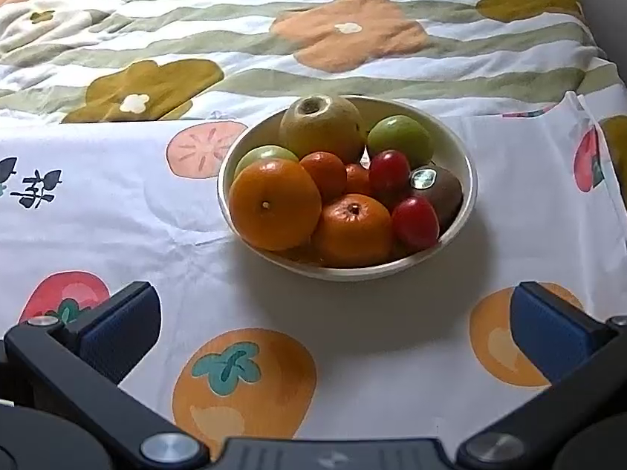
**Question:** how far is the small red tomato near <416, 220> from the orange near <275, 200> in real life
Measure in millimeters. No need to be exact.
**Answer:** 96 mm

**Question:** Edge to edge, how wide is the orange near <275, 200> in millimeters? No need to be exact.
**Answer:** 60 mm

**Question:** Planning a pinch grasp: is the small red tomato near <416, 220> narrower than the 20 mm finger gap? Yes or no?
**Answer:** no

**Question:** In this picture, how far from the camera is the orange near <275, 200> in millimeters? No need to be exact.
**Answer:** 351 mm

